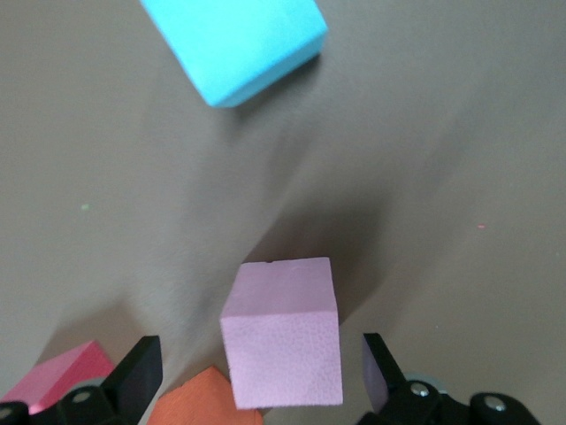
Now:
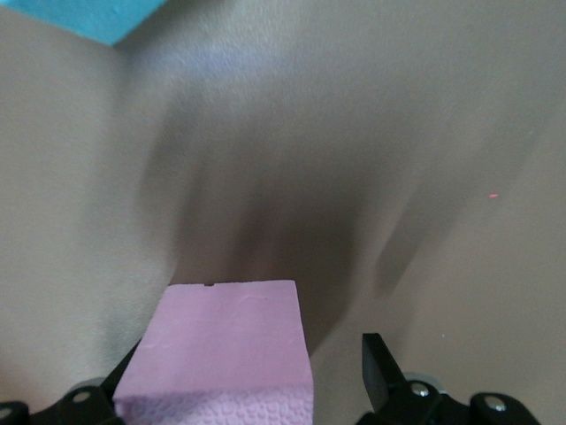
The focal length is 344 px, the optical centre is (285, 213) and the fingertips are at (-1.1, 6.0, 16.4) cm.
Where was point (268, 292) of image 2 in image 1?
[310, 265]
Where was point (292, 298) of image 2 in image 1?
[326, 268]
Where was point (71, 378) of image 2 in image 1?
[175, 328]
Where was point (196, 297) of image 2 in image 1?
[262, 269]
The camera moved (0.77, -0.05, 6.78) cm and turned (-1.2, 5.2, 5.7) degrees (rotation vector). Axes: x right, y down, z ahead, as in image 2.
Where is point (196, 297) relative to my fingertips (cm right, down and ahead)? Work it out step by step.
Same point in image 1: (262, 269)
Lens distortion: small
With the camera's turn undone = (262, 269) rotated by (1.2, -5.2, -5.7) degrees = (236, 266)
Disparity in x = 236 - 196 = 40 px
Pixels from centre = 236 - 285 = -49 px
Depth = (focal length · move right - pixels from centre · move ahead) / disparity = (344 · 0.77 - (-49) · 6.78) / 40 = (264.88 - (-332.22)) / 40 = 597.1 / 40 = 14.9 cm
Right of the camera = (x - centre x) · depth / focal length = (196 - 285) · 14.9 / 344 = -3.9 cm
Down from the camera = (y - centre y) · depth / focal length = (297 - 213) · 14.9 / 344 = 3.6 cm
Offset = (right, down, depth) - fingertips = (-3.9, 3.6, 14.9) - (-1.1, 6.0, 16.4) = (-2.8, -2.4, -1.5) cm
Between the fingers? no
